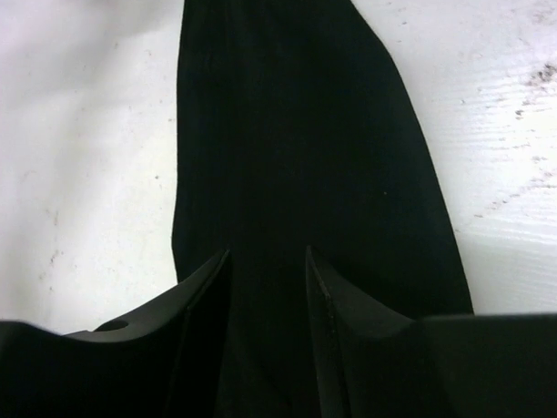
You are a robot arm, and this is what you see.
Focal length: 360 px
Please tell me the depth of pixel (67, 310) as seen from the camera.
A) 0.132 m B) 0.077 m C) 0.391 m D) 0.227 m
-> C
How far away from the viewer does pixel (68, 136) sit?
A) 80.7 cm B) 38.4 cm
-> B
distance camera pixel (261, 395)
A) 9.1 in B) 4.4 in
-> A
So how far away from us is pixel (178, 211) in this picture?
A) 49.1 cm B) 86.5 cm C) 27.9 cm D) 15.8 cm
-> C
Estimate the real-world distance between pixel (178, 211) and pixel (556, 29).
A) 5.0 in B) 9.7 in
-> B
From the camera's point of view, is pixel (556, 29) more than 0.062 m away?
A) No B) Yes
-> B
